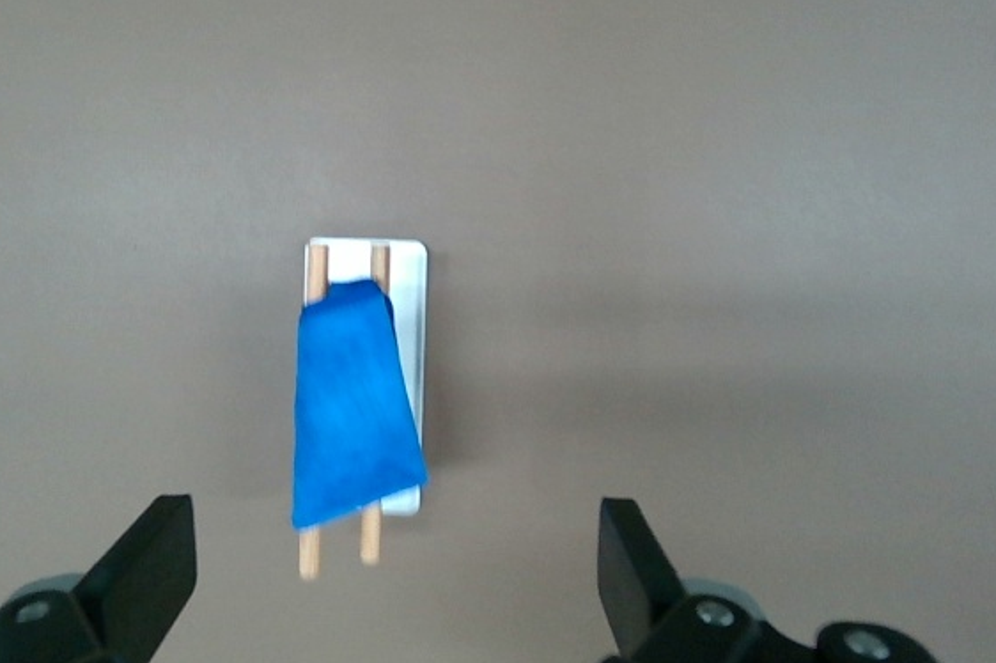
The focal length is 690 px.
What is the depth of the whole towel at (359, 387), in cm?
48.9
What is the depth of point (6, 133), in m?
0.617
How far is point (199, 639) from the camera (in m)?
0.628
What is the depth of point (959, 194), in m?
0.601
